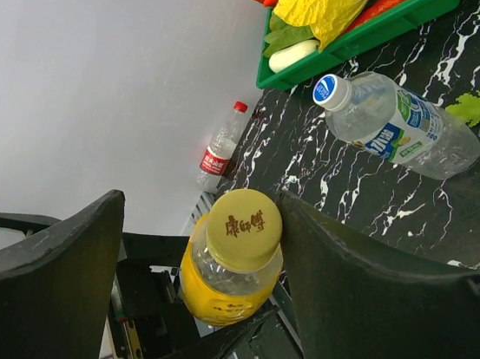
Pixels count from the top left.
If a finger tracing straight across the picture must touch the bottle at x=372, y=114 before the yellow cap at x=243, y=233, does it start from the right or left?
Right.

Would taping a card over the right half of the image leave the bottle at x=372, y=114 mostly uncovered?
No.

